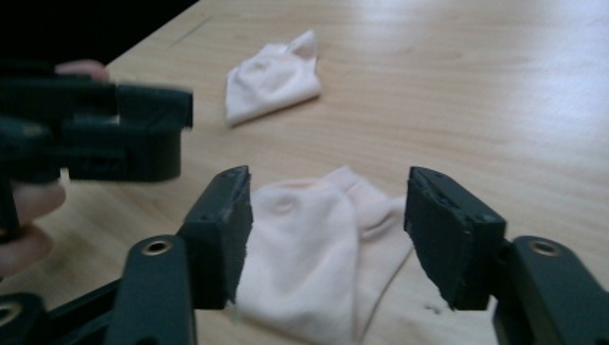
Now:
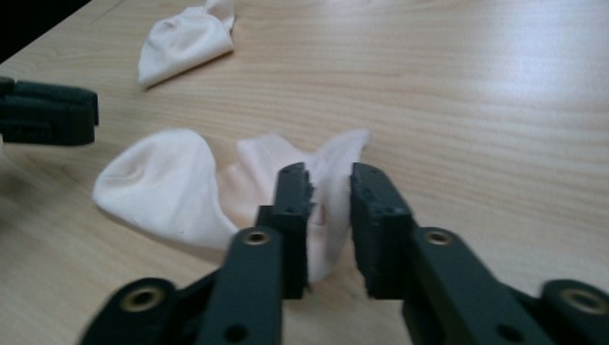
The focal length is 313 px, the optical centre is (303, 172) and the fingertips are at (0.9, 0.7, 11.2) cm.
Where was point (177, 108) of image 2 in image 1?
[267, 151]
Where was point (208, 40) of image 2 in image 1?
[297, 84]
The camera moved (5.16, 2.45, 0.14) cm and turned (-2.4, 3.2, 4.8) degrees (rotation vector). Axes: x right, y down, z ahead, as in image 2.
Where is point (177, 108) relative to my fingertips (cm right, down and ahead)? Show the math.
Same point in image 1: (267, 151)
Lens distortion: small
Corrected for the turn = (267, 151) rotated by (2.4, -3.2, -4.8) degrees = (247, 141)
Parallax in x = 247 − 177 = 70 px
Pixels from centre = 247 − 303 = -56 px
Depth = (focal length × move right − pixels from centre × move ahead) / parallax = (313 × 5.16 − (-56) × 0.14) / 70 = (1615.08 − (-7.84)) / 70 = 1622.92 / 70 = 23.2 cm
Right of the camera = (x − centre x) × depth / focal length = (177 − 303) × 23.2 / 313 = -9.3 cm
Down from the camera = (y − centre y) × depth / focal length = (108 − 172) × 23.2 / 313 = -4.7 cm
Offset = (right, down, depth) − fingertips = (-9.3, -4.7, 23.2) − (0.9, 0.7, 11.2) = (-10.2, -5.4, 12.0) cm
Would closing now pinch that exact spot? no
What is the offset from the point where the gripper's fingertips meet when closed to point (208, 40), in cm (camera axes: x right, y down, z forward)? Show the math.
Same point in image 1: (297, 84)
Lens distortion: small
Corrected for the turn = (297, 84) rotated by (2.4, -3.2, -4.8) degrees = (271, 71)
Parallax in x = 271 − 208 = 63 px
Pixels from centre = 271 − 303 = -32 px
Depth = (focal length × move right − pixels from centre × move ahead) / parallax = (313 × 5.16 − (-32) × 0.14) / 63 = (1615.08 − (-4.48)) / 63 = 1619.56 / 63 = 25.7 cm
Right of the camera = (x − centre x) × depth / focal length = (208 − 303) × 25.7 / 313 = -7.8 cm
Down from the camera = (y − centre y) × depth / focal length = (40 − 172) × 25.7 / 313 = -10.8 cm
Offset = (right, down, depth) − fingertips = (-7.8, -10.8, 25.7) − (0.9, 0.7, 11.2) = (-8.7, -11.5, 14.5) cm
Would closing now pinch that exact spot? no
